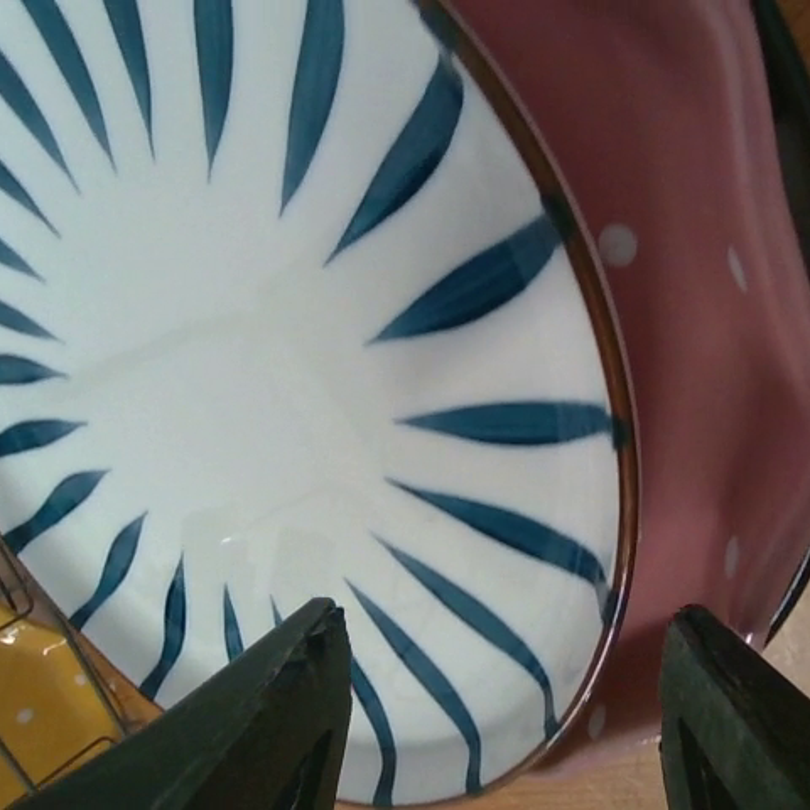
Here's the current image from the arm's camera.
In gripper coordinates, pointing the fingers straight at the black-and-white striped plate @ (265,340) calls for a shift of 48 mm to the left and 24 mm up.
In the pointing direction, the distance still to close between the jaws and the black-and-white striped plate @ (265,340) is 50 mm.
